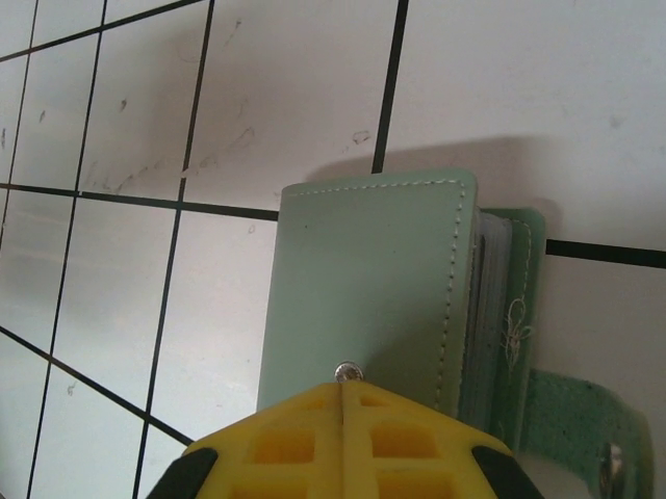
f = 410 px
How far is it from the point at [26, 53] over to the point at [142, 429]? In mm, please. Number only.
290
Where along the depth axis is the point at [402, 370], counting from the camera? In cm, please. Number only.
9.8
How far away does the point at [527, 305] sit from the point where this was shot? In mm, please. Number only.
103
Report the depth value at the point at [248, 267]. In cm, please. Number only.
16.4
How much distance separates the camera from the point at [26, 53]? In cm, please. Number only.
30.1
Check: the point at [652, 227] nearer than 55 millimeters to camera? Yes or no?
no
